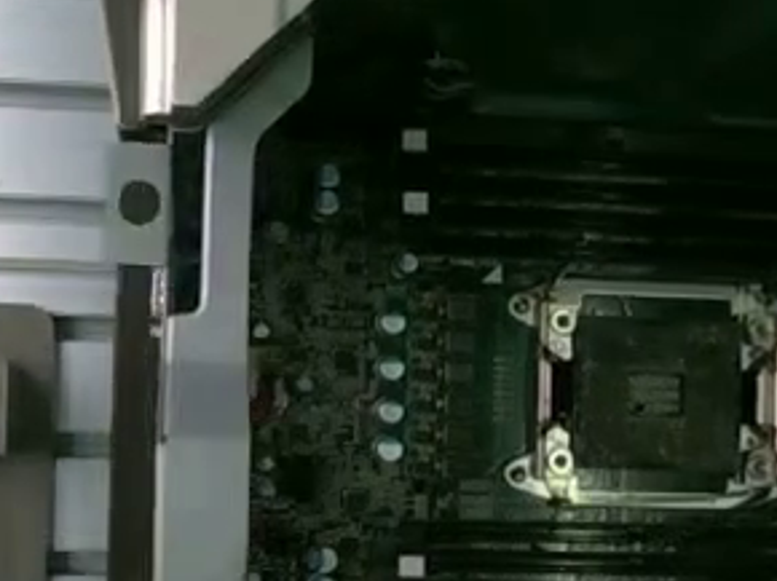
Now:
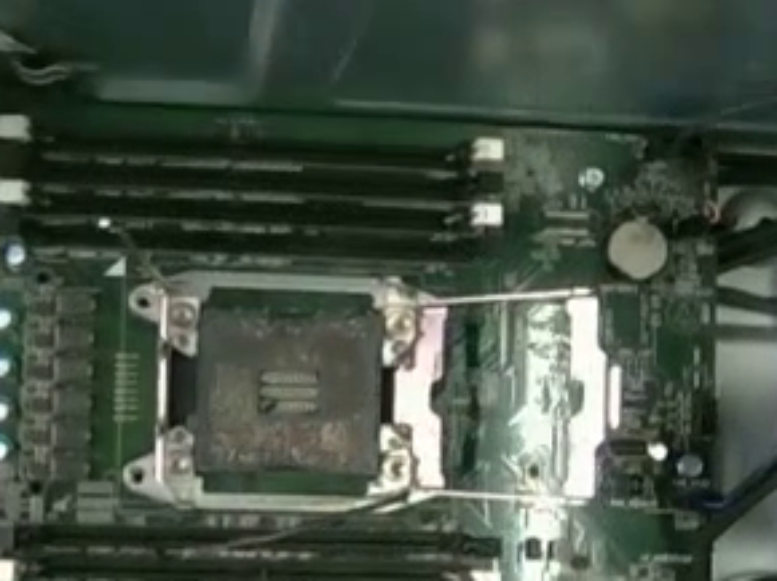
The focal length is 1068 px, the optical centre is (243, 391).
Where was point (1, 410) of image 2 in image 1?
[398, 412]
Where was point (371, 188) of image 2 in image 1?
[729, 201]
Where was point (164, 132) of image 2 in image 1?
[538, 146]
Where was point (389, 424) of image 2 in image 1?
[749, 424]
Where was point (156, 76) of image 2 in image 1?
[554, 93]
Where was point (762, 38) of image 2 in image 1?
out of view
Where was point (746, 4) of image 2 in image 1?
out of view
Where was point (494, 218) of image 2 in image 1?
out of view
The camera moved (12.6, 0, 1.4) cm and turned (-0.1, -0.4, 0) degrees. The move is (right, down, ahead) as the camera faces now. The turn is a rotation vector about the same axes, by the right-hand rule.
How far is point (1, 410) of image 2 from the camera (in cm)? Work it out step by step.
Same point in image 1: (398, 412)
Lens distortion: small
Without the rotation = (398, 412) rotated by (0.1, 0.4, 0) degrees = (406, 410)
Parallax in x = 406 - 1 = 405 px
Pixels from centre = 406 - 243 = 163 px
Depth = (focal length × move right - pixels from centre × move ahead) / parallax = (1068 × 12.6 - 163 × 1.4) / 405 = (13456.8 - 228.2) / 405 = 13228.6 / 405 = 32.7 cm
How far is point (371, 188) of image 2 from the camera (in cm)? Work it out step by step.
Same point in image 1: (729, 201)
Lens distortion: small
Without the rotation = (729, 201) rotated by (0.1, 0.4, 0) degrees = (738, 198)
Parallax in x = 738 - 371 = 367 px
Pixels from centre = 738 - 243 = 495 px
Depth = (focal length × move right - pixels from centre × move ahead) / parallax = (1068 × 12.6 - 495 × 1.4) / 367 = (13456.8 - 693) / 367 = 12763.8 / 367 = 34.8 cm
